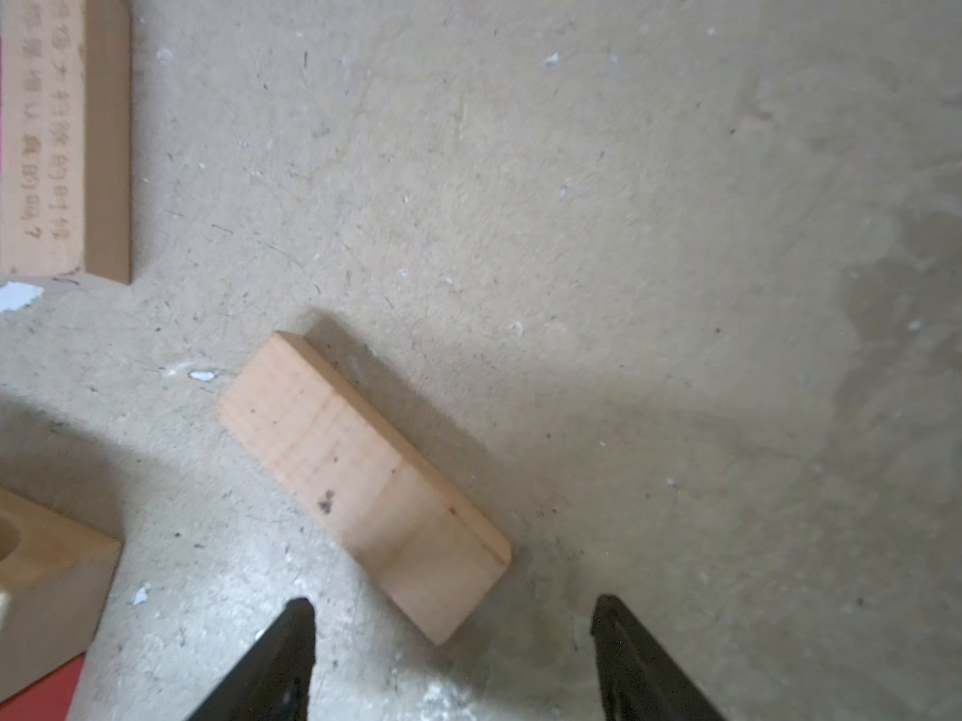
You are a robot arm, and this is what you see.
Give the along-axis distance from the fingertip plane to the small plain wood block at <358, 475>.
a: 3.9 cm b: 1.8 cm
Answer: b
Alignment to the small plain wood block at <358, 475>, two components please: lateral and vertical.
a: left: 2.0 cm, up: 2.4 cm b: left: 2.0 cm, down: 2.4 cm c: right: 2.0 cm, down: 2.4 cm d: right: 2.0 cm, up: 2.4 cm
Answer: a
